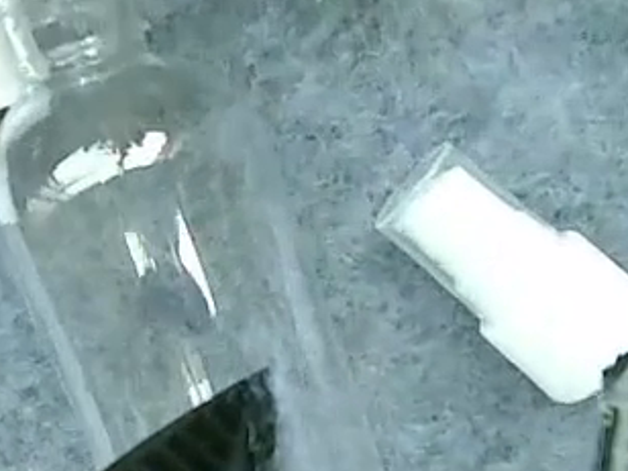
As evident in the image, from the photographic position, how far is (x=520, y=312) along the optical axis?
0.474ft

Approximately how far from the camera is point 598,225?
15.3cm

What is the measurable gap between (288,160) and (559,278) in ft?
0.155

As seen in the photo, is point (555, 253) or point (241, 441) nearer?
point (241, 441)

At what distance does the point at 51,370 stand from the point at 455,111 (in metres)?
0.084

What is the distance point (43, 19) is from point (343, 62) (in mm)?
46

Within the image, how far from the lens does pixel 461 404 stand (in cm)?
16.3

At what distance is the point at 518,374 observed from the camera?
0.529 ft

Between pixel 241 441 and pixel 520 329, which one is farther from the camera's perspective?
pixel 520 329

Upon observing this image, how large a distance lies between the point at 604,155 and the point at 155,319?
0.258 ft

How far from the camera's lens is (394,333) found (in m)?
0.160

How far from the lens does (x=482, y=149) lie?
151 millimetres

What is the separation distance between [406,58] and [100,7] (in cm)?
4.8

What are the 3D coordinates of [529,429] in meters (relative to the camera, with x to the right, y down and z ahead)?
(0.038, 0.035, 0.164)

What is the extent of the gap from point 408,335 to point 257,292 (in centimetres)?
2.7

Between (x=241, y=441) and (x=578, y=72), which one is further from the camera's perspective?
(x=578, y=72)

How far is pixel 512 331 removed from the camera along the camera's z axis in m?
0.146

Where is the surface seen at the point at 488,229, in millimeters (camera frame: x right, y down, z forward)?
(27, -1, 145)

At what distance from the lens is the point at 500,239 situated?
0.145 meters

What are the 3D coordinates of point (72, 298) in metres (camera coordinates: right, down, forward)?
(-0.040, 0.011, 0.153)

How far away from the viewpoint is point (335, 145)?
152mm
